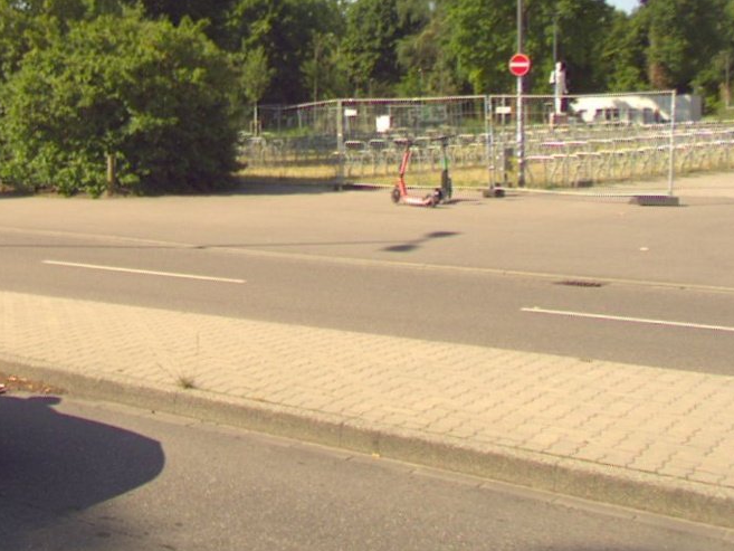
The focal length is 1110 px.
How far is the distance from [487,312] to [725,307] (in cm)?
235

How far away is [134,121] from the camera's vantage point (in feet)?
78.1

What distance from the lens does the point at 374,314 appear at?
32.5 ft

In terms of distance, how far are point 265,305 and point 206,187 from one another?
1553 cm

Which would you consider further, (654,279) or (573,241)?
(573,241)

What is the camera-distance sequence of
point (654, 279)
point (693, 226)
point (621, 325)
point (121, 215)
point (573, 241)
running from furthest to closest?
1. point (121, 215)
2. point (693, 226)
3. point (573, 241)
4. point (654, 279)
5. point (621, 325)

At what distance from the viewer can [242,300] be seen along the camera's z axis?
34.6 feet

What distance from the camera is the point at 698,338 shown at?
29.9 ft

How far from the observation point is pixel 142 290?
11105 millimetres

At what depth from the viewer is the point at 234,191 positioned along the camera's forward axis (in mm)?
26003

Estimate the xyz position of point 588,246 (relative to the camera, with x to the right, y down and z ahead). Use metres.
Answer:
(2.86, -0.43, 16.46)

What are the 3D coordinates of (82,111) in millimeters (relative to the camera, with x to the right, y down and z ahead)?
(-6132, -3421, 23797)

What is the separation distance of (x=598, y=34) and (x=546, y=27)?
4.19m

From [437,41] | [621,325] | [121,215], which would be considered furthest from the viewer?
[437,41]

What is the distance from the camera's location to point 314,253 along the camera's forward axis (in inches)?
619

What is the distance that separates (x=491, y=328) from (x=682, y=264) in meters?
5.93

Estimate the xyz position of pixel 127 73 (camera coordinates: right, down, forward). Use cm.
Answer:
(-499, -415, 2335)

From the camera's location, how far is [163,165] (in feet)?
81.3

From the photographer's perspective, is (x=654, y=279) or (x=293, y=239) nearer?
(x=654, y=279)

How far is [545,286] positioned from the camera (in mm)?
12983

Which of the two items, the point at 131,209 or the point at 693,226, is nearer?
the point at 693,226

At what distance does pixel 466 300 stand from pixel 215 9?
4428cm

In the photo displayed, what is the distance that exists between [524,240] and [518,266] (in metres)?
2.52
